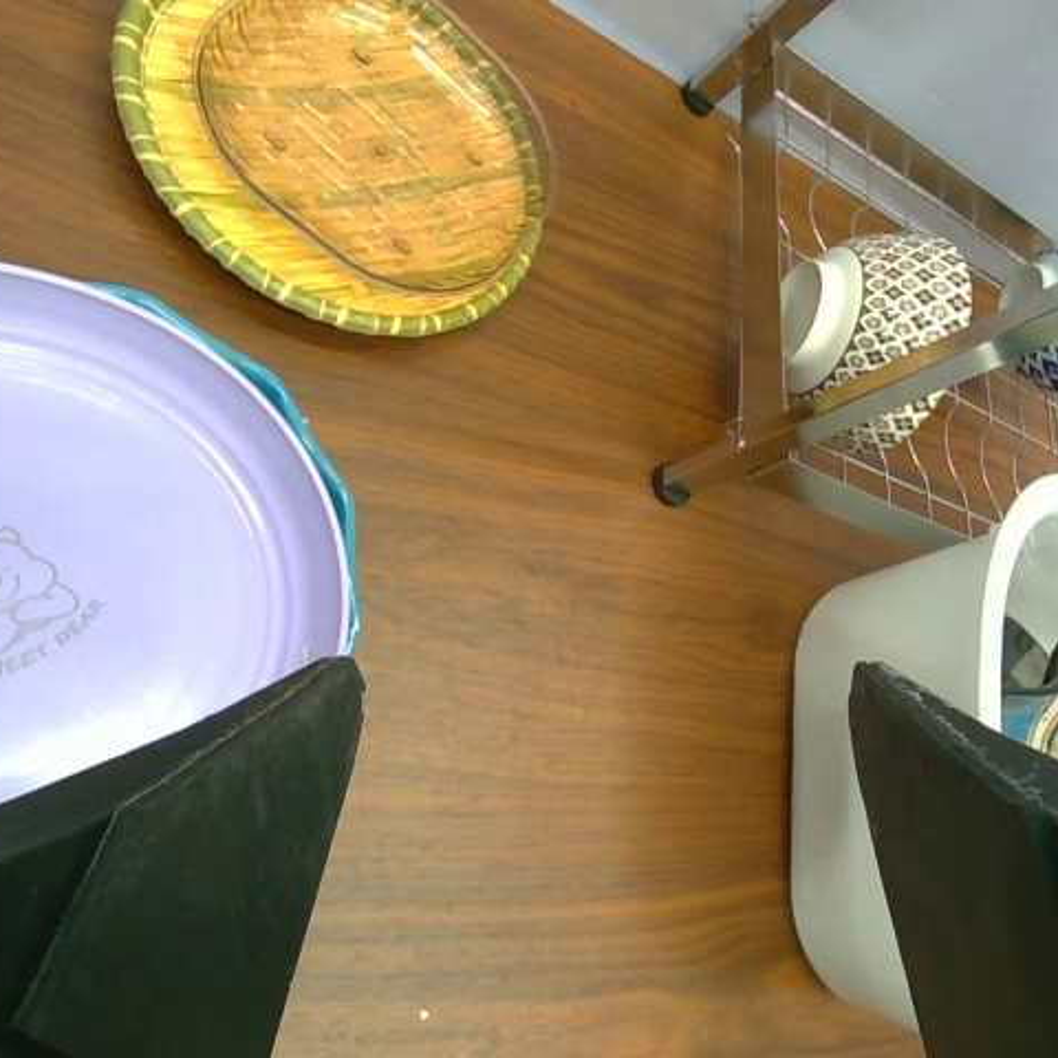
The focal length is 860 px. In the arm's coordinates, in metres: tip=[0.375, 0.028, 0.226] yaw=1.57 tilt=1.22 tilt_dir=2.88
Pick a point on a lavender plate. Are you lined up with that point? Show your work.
Lavender plate: pixel (87, 552)
Going straight down, the gripper lands at: (285, 743)
Gap right in the picture: about -0.074 m
Gap up in the picture: about 0.056 m
Picture right, in the arm's axes = (cos(yaw), sin(yaw)) = (cos(1.57), sin(1.57)) = (0.001, 1.000)
Picture up, in the arm's axes = (-sin(yaw), cos(yaw)) = (-1.000, 0.001)
Move = gap right * picture right + gap up * picture up = -0.074 * (0.001, 1.000) + 0.056 * (-1.000, 0.001) = (-0.056, -0.074) m
Target = tip + move = (0.375, 0.028) + (-0.056, -0.074) = (0.319, -0.046) m
Length of the move = sqrt((-0.056)^2 + (-0.074)^2) = 0.093 m
Lined up (within 0.02 m)? 0.093 >= 0.02, so no
